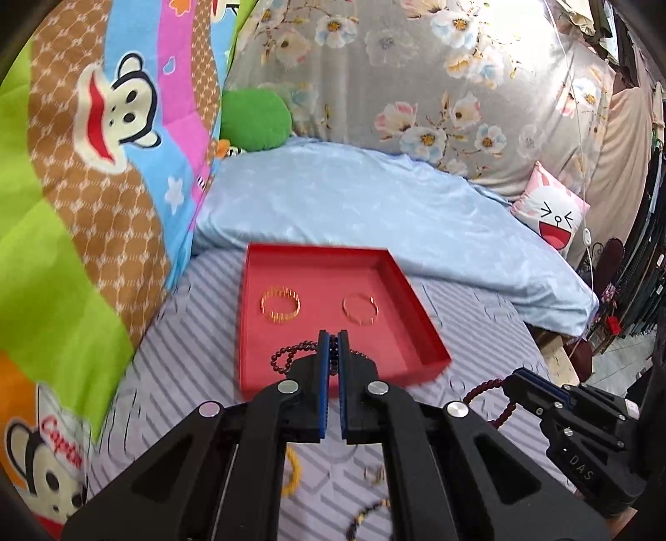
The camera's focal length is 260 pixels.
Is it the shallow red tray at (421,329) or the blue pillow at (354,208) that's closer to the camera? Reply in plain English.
Between the shallow red tray at (421,329) and the blue pillow at (354,208), the lens is nearest to the shallow red tray.
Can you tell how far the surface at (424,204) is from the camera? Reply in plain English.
The distance from the camera to the surface at (424,204) is 28.7 in.
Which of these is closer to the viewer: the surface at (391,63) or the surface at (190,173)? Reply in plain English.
Of the surface at (391,63) and the surface at (190,173), the lower depth value goes to the surface at (190,173).
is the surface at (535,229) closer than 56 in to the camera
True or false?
True.
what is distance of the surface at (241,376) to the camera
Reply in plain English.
The depth at the surface at (241,376) is 8.7 in.
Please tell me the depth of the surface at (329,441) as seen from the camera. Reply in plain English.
In camera coordinates, the surface at (329,441) has a depth of 8.8 in.
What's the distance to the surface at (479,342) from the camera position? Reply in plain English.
The distance from the camera to the surface at (479,342) is 14.6 in.
